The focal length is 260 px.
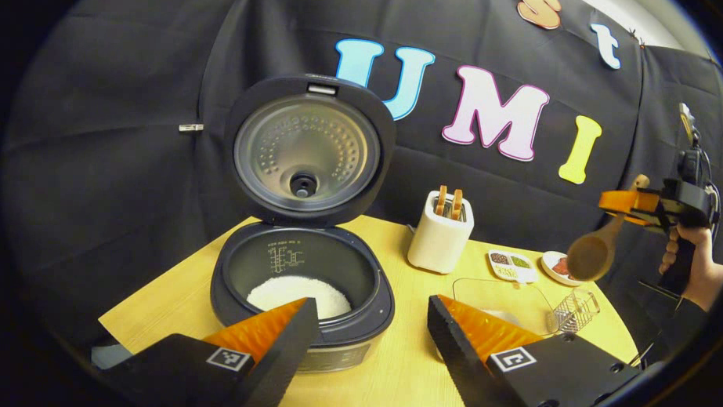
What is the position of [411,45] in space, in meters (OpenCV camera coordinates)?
(0.158, -0.579, 0.647)

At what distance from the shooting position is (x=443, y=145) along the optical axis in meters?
0.749

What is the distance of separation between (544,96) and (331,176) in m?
0.797

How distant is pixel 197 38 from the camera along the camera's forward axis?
55.4 cm

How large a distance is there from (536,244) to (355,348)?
90.2 cm

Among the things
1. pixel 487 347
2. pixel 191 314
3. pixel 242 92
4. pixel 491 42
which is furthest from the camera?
pixel 242 92

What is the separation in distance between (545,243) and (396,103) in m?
0.832

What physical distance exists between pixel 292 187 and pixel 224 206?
689 millimetres

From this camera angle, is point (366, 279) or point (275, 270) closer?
point (366, 279)

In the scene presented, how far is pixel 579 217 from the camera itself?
703mm

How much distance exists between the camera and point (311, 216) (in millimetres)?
390

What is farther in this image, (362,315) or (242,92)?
(242,92)

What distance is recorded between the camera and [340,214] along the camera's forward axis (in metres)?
0.403

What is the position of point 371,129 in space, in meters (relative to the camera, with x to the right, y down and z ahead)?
(0.013, -0.109, 0.310)

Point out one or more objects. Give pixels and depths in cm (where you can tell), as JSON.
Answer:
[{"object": "wooden table", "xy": [388, 401]}, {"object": "spoon", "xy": [597, 252]}, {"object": "rice cooker", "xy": [301, 284], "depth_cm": 40.3}, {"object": "chopstick holder", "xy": [439, 241], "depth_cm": 54.5}]

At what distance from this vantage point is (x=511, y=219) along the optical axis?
794mm

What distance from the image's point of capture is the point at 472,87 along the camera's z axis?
66.7 centimetres

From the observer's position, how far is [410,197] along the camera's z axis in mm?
815
